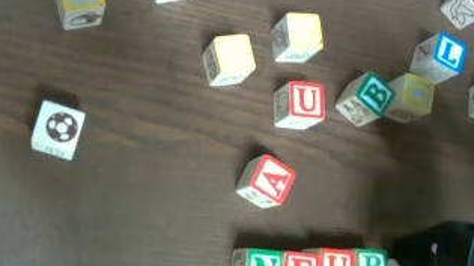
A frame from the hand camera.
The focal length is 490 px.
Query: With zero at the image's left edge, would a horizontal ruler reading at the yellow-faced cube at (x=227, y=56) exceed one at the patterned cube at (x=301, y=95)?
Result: No.
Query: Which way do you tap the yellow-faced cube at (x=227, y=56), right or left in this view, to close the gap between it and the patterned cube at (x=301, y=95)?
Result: Right.
